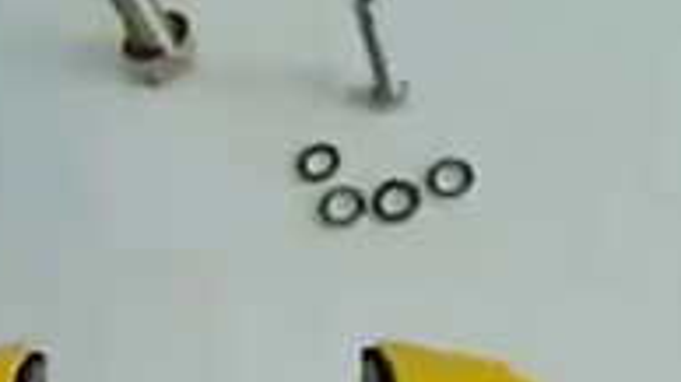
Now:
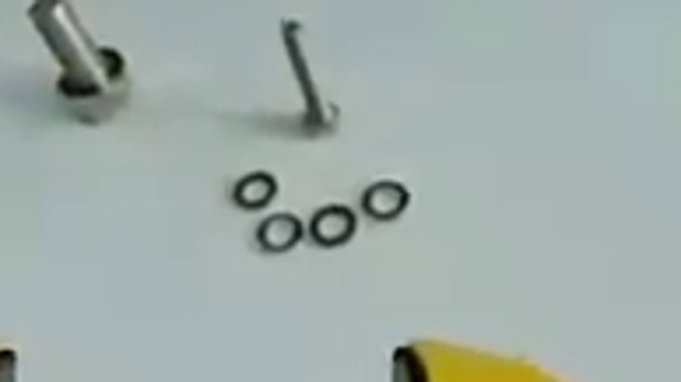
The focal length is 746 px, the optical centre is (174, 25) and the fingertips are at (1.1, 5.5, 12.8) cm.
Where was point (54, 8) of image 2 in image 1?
out of view
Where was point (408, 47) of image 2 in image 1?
[474, 25]
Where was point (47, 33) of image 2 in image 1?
out of view
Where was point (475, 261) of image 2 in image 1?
[534, 245]
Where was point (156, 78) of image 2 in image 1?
[221, 44]
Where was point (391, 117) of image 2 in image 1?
[457, 94]
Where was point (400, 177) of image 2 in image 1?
[465, 155]
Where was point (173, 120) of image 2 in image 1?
[238, 87]
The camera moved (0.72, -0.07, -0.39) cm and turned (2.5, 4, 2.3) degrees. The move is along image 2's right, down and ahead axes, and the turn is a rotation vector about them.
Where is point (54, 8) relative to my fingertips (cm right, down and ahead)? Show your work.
In image 1: out of view, so can't triangulate
Depth ~ 33.3 cm
Right of the camera = (x - centre x) * depth / focal length = (54 - 174) * 33.3 / 746 = -5.4 cm
Down from the camera = (y - centre y) * depth / focal length = (8 - 25) * 33.3 / 746 = -0.8 cm
Offset = (right, down, depth) - fingertips = (-5.4, -0.8, 33.3) - (1.1, 5.5, 12.8) = (-6.5, -6.3, 20.5) cm
Is that point where the fingertips would close? no
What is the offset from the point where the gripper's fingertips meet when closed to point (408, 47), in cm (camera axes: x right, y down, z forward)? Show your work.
In image 1: (474, 25)
Lens distortion: too large to triangulate
Depth ~ 32.8 cm
Right of the camera ~ 10.7 cm
Down from the camera ~ 1.0 cm
Offset = (right, down, depth) - fingertips = (10.7, 1.0, 32.8) - (1.1, 5.5, 12.8) = (9.6, -4.5, 20.0) cm
Is that point where the fingertips would close? no
